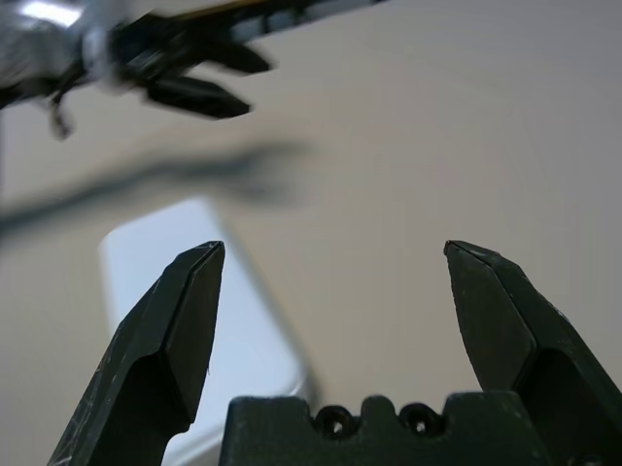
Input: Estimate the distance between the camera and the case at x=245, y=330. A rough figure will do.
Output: 25cm.
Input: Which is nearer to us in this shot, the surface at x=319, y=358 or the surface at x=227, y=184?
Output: The surface at x=319, y=358.
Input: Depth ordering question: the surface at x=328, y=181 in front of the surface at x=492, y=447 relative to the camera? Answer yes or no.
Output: No.
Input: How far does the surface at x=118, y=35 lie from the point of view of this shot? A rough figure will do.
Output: 30cm.
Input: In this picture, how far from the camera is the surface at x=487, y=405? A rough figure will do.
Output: 6cm.
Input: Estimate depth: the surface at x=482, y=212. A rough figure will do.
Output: 32cm.
